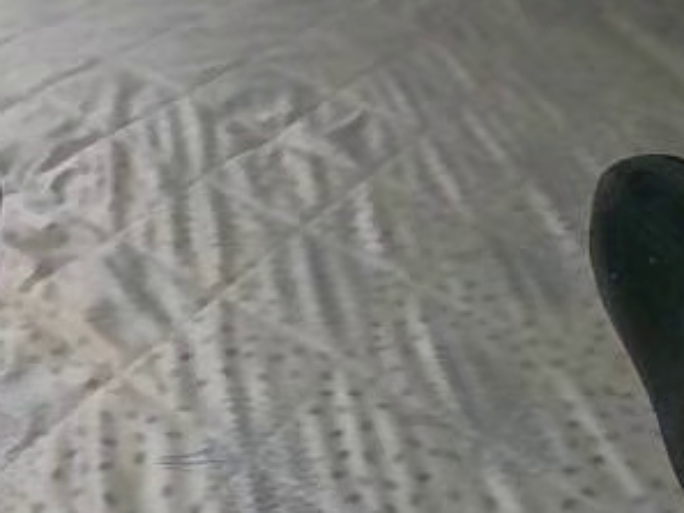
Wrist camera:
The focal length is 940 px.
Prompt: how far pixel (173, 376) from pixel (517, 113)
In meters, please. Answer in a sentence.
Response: The 3D distance between pixel (173, 376) and pixel (517, 113) comes to 0.454 m.

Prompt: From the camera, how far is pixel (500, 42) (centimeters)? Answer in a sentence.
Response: The range from the camera to pixel (500, 42) is 99.0 cm.

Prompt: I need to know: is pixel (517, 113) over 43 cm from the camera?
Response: yes

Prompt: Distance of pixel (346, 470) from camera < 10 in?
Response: no

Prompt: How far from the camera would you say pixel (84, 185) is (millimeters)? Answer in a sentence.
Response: Pixel (84, 185) is at a depth of 701 mm.

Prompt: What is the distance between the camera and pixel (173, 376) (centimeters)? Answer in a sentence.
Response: In camera coordinates, pixel (173, 376) has a depth of 57.4 cm.

